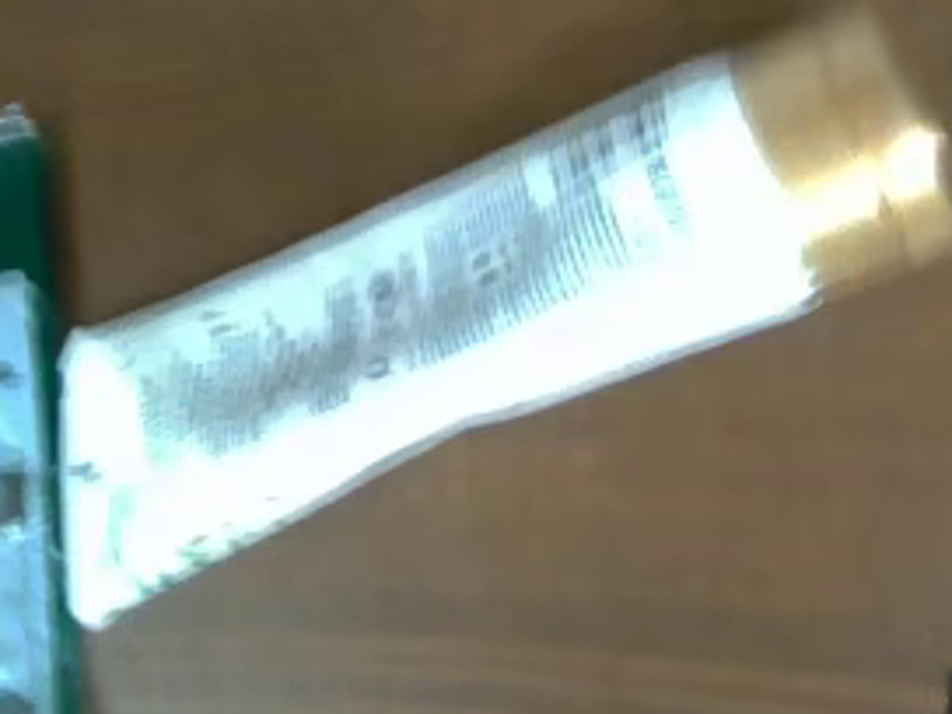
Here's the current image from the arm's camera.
### Would a ruler show the white tube near (733, 194) as wider than 2 cm? True or false?
true

### What's the depth of the white tube near (733, 194) in this frame? Give it in centimeters. Roughly is fine.
21

